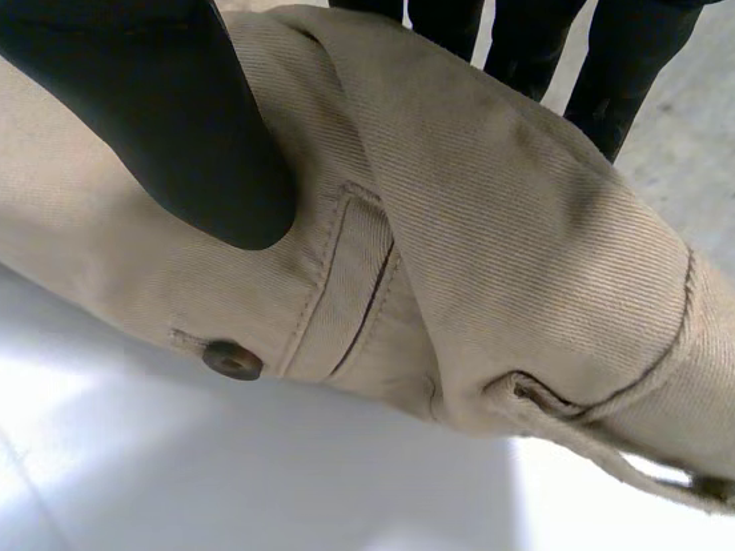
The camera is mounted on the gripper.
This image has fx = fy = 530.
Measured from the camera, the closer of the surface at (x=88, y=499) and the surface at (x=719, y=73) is the surface at (x=88, y=499).
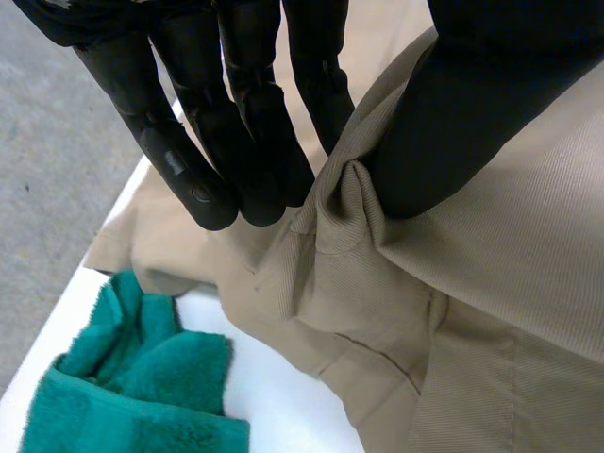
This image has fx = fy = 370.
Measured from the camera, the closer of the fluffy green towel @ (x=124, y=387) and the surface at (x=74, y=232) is the fluffy green towel @ (x=124, y=387).
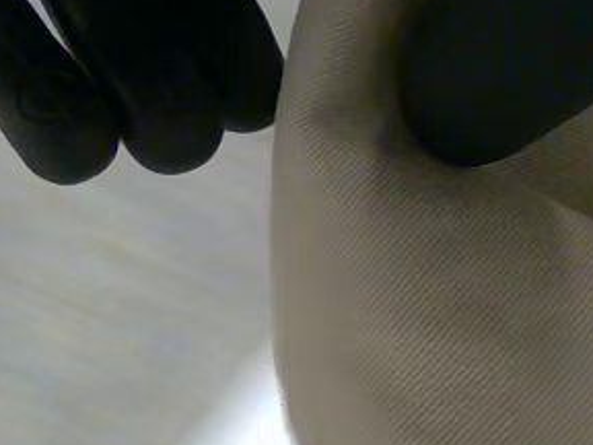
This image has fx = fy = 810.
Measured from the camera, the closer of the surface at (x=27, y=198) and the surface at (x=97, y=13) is the surface at (x=97, y=13).
